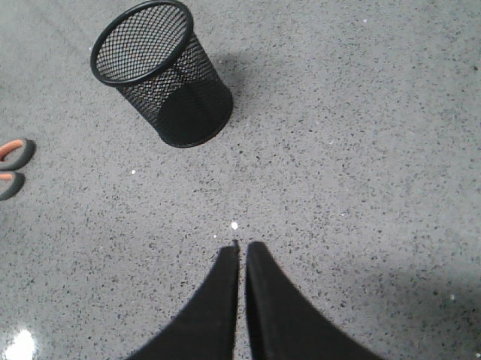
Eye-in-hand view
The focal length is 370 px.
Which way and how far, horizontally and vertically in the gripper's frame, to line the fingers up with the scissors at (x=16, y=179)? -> It's 23.6 cm to the left and 7.4 cm down in the gripper's frame.
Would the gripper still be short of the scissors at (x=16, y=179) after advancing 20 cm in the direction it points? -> yes
